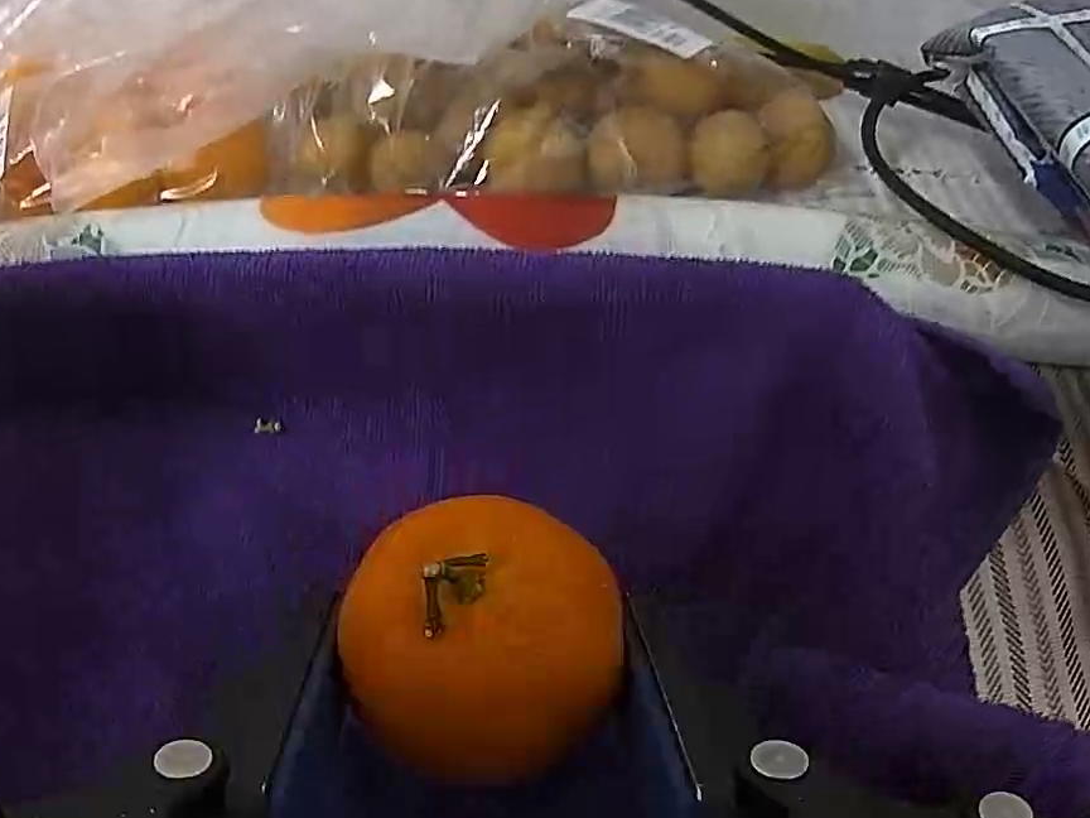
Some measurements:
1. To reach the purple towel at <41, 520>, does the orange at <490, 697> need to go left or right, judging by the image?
left
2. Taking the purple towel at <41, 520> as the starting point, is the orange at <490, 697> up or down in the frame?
down
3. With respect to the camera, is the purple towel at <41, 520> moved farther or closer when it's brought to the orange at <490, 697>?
closer
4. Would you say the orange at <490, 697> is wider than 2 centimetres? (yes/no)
yes
